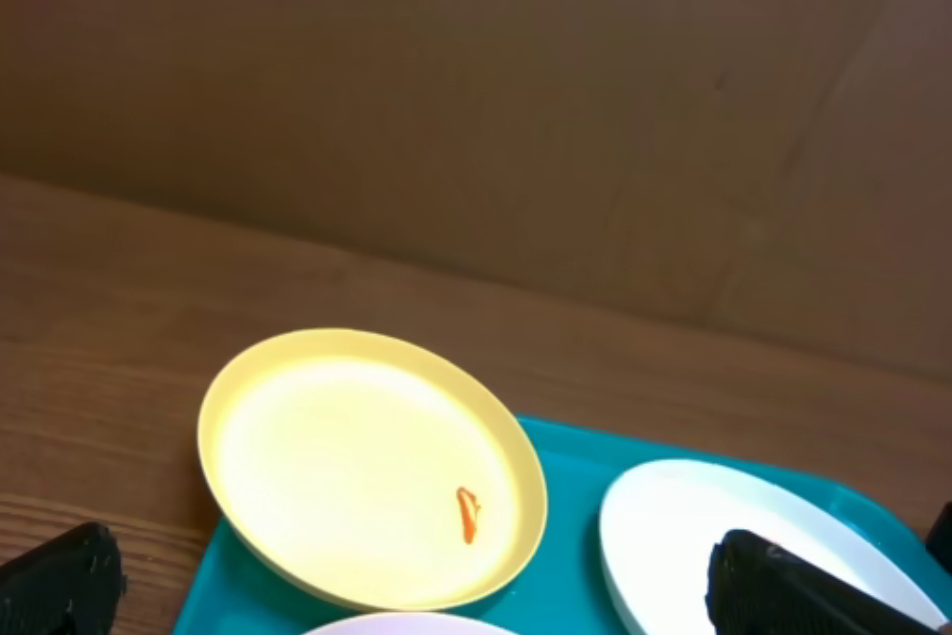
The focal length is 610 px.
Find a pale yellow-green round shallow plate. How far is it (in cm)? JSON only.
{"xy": [372, 470], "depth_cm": 33.4}
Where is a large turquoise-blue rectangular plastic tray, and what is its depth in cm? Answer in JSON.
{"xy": [247, 611], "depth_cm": 25.8}
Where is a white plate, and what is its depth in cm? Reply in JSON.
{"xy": [679, 500], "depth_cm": 36.1}
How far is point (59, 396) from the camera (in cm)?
34.5
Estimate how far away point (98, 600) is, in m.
0.089
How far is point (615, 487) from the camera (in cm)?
34.9
